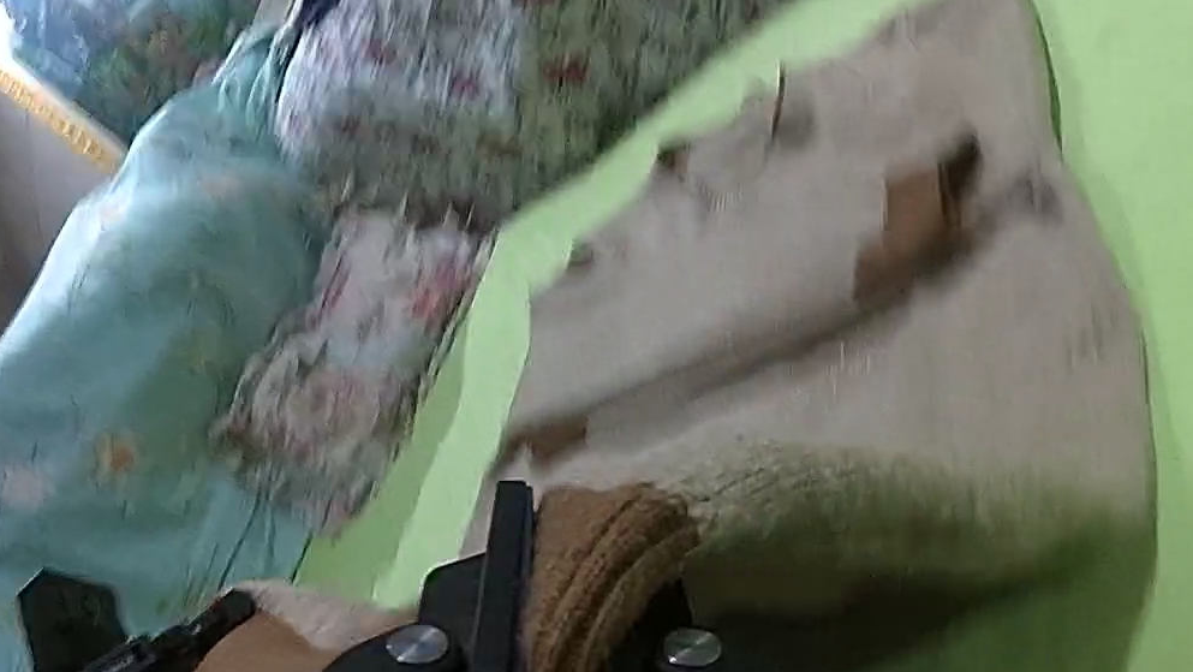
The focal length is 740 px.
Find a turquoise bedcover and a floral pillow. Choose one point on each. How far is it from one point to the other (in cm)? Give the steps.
Turquoise bedcover: pixel (69, 455), depth: about 68.6 cm
Floral pillow: pixel (315, 422), depth: about 85.9 cm
Offset across the image: about 24.9 cm
Depth offset = 85.9 - 68.6 = 17.3 cm
Straight-line distance = sqrt(offset across the image^2 + depth offset^2) = sqrt(24.9^2 + 17.3^2) = 30.3 cm
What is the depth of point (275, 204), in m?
0.95
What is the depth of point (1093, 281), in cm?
21.0
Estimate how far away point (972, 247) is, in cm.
27.5
